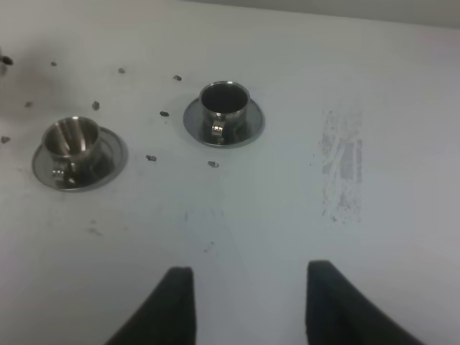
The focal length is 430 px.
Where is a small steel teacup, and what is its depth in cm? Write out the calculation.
Location: (70, 140)
Endpoints: (66, 119), (82, 178)
Size in pixels = √((82 - 66)² + (178 - 119)²) = 61 px
True size ≈ 6.8 cm
Depth = focal length × true size / size in pixels = 430 × 6.8 / 61 = 47.9 cm
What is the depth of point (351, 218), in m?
0.44
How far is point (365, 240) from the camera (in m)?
0.42
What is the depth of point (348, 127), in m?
0.52
